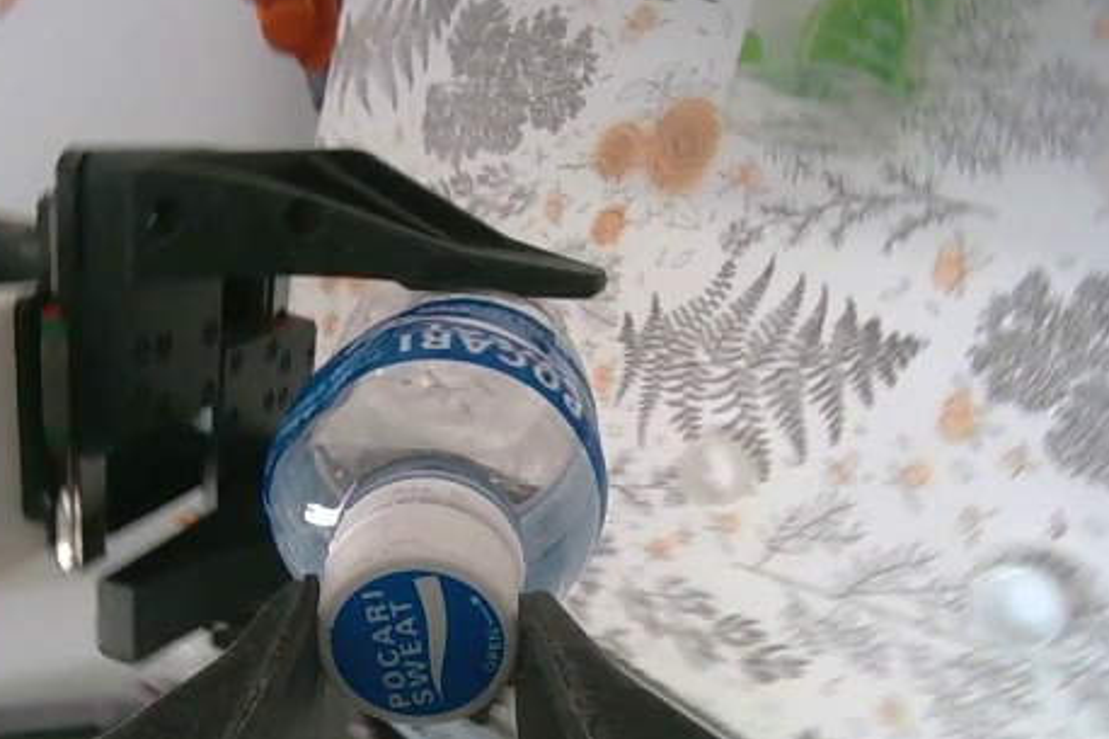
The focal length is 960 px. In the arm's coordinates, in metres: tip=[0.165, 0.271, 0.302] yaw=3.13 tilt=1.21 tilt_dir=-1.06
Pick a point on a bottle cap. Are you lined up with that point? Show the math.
Bottle cap: at (412, 648)
Going straight down, the gripper lands at: (1100, 578)
Gap right in the image: about 0.029 m (measured parallel to the ground, though from here the point appears left of the landing spot)
Gap up in the image: about -0.003 m
Image right, in the arm's axes = (cos(yaw), sin(yaw)) = (cos(3.13), sin(3.13)) = (-1.000, 0.012)
Image up, in the arm's axes = (-sin(yaw), cos(yaw)) = (-0.012, -1.000)
Move = gap right * image right + gap up * image up = 0.029 * (-1.000, 0.012) + (-0.003) * (-0.012, -1.000) = (-0.029, 0.003) m
Target = tip + move = (0.165, 0.271) + (-0.029, 0.003) = (0.136, 0.274) m
Length of the move = sqrt((-0.029)^2 + 0.003^2) = 0.029 m
Lined up (within 0.02 m)? 0.029 >= 0.02, so no
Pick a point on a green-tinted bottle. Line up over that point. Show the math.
Green-tinted bottle: at (860, 3)
Going straight down, the gripper lands at: (1100, 578)
Gap right in the image: about -0.047 m
Gap up in the image: about 0.208 m
Image right, in the arm's axes = (cos(yaw), sin(yaw)) = (cos(3.13), sin(3.13)) = (-1.000, 0.012)
Image up, in the arm's axes = (-sin(yaw), cos(yaw)) = (-0.012, -1.000)
Move = gap right * image right + gap up * image up = -0.047 * (-1.000, 0.012) + 0.208 * (-0.012, -1.000) = (0.045, -0.209) m
Target = tip + move = (0.165, 0.271) + (0.045, -0.209) = (0.210, 0.062) m
Length of the move = sqrt(0.045^2 + (-0.209)^2) = 0.214 m
Lined up before moving (within 0.02 m)? 0.214 >= 0.02, so no
